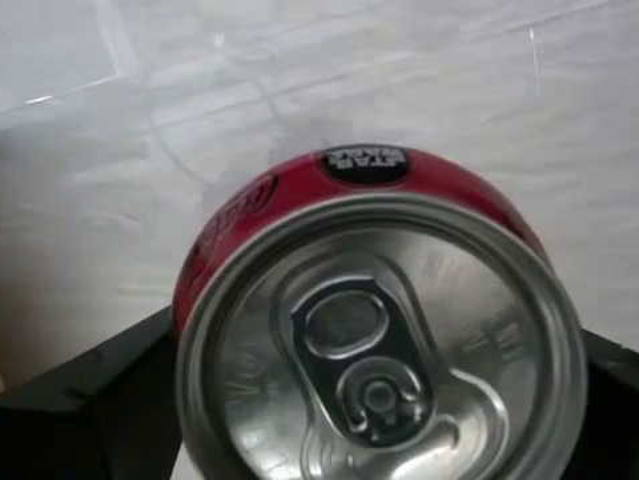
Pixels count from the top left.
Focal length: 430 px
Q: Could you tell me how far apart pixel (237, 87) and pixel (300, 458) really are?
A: About 0.141 m
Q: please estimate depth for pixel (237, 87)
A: About 0.169 m
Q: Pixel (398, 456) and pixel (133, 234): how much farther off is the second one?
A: About 0.112 m
